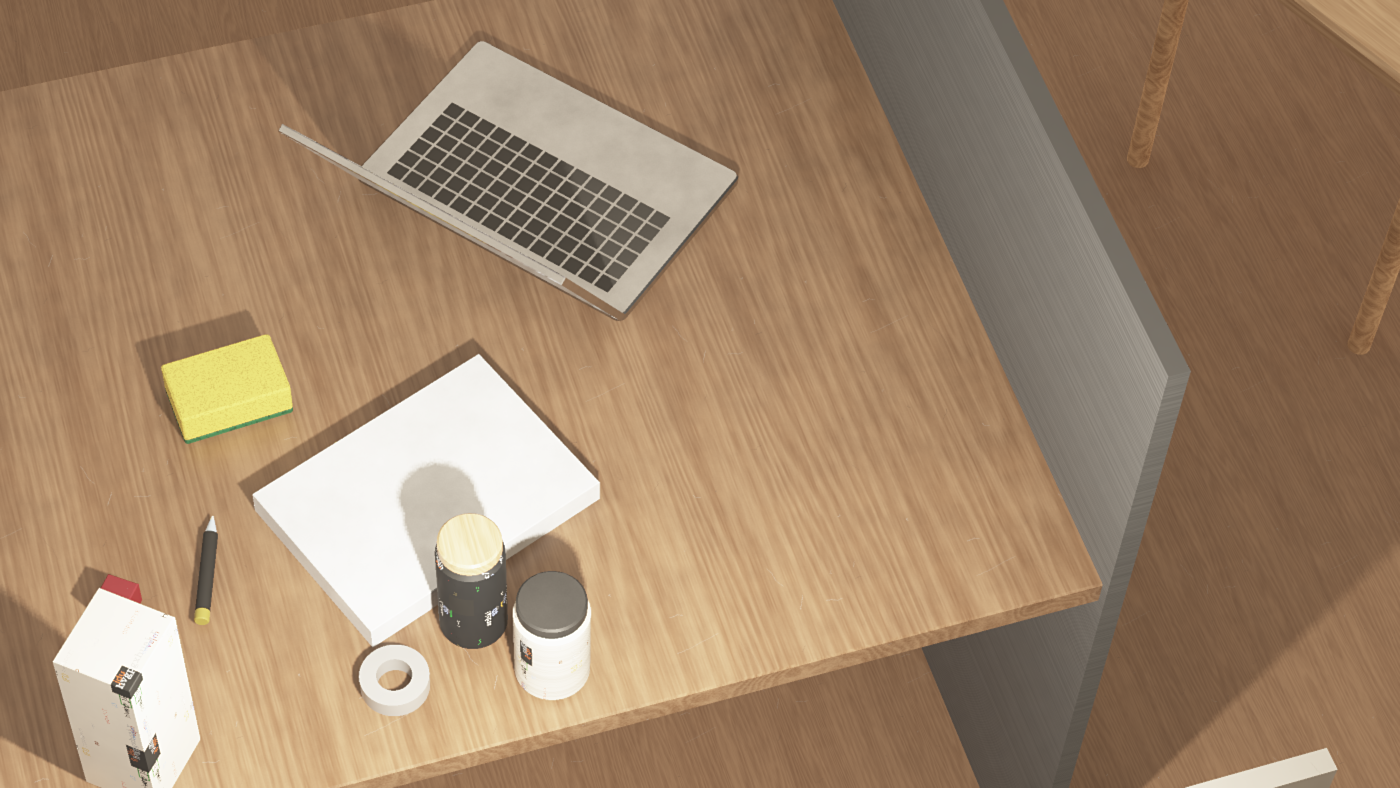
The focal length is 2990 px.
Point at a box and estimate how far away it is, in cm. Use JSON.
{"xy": [417, 484], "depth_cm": 272.6}
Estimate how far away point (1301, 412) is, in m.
3.602
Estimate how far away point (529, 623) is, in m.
2.541
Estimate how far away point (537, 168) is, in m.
2.965
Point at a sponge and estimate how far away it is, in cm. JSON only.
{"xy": [227, 388], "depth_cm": 276.6}
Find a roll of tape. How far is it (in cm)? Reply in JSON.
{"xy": [403, 696], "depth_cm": 261.0}
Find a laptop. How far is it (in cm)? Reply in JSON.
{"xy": [545, 179], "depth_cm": 295.7}
